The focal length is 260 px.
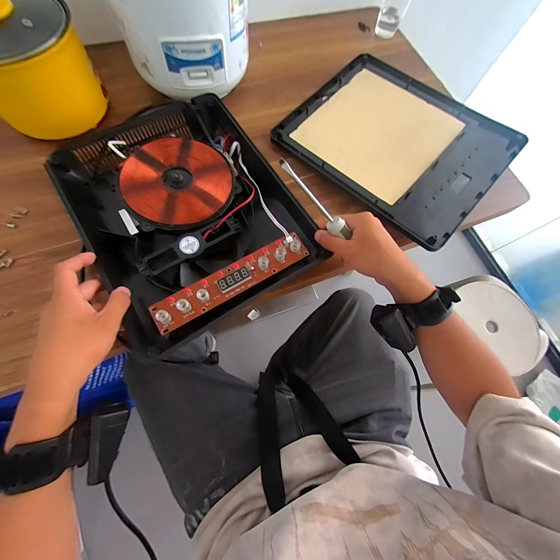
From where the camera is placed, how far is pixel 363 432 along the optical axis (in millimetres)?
446

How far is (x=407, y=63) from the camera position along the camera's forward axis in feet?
1.991

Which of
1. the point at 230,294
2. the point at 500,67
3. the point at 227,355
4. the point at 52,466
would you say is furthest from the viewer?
the point at 500,67

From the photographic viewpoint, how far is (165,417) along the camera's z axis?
0.470m

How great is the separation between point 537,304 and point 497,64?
3.578 feet

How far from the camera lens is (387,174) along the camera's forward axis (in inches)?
17.09

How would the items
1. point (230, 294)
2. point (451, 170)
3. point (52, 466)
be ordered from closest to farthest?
1. point (52, 466)
2. point (230, 294)
3. point (451, 170)

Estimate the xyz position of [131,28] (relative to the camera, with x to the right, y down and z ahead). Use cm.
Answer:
(-22.0, -37.2, 38.7)

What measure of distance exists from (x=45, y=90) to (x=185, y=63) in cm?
21.0

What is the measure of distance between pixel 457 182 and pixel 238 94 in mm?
437

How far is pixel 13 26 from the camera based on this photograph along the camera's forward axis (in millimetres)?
339

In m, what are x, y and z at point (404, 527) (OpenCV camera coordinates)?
(0.128, 0.255, 0.269)

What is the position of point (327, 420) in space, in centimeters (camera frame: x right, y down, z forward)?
(8.2, 24.2, 45.0)

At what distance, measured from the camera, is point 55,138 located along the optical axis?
0.437 meters

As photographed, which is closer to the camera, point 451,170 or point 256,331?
point 451,170

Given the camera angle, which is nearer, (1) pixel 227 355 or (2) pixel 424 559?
(2) pixel 424 559

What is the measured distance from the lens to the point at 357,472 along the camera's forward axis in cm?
34.0

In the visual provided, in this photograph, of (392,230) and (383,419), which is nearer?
(392,230)

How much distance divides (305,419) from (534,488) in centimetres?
29.9

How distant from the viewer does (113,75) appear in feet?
1.675

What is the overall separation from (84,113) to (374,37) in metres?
0.683

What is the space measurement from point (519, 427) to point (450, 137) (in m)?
0.451

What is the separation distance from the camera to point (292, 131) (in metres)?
0.482
